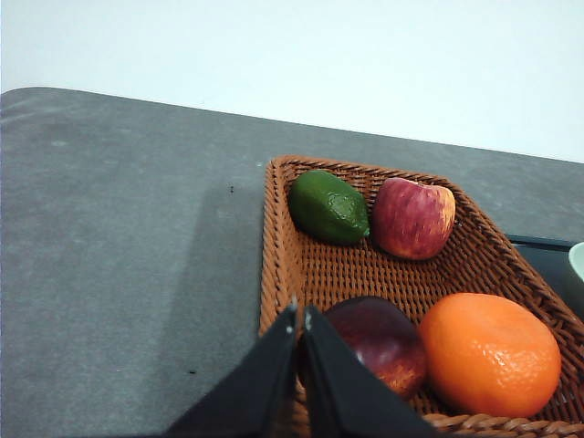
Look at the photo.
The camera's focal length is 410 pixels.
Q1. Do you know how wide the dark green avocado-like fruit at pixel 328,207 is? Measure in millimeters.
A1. about 59 mm

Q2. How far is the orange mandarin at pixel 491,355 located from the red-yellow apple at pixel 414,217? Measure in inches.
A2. about 5.8 in

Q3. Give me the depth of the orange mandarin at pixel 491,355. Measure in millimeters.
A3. about 215 mm

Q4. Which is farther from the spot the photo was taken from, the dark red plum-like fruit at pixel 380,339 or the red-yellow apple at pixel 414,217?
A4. the red-yellow apple

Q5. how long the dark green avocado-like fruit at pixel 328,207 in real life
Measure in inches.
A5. about 3.3 in

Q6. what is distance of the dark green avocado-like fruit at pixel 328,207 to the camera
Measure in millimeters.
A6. about 357 mm

